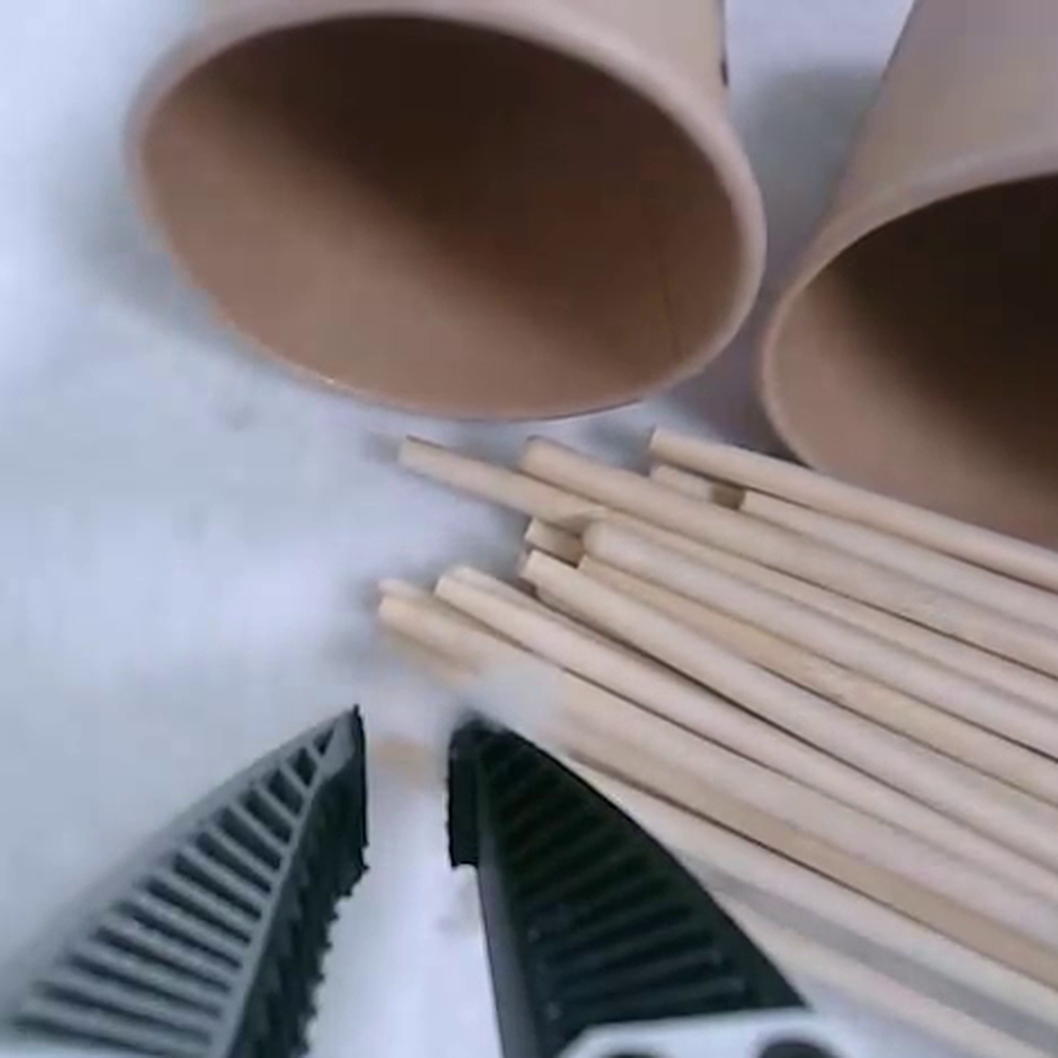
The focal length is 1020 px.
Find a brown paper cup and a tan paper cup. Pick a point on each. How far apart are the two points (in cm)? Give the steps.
Brown paper cup: pixel (953, 366), depth ≈ 16.1 cm
Tan paper cup: pixel (472, 208), depth ≈ 16.3 cm
Offset across the image ≈ 8.0 cm
Depth offset = 16.3 - 16.1 = 0.2 cm
Distance = √(offset across the image² + depth offset²) = √(8.0² + 0.2²) = 8.0 cm
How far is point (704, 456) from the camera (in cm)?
14.7
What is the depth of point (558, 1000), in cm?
8.7
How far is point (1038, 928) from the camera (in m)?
0.131
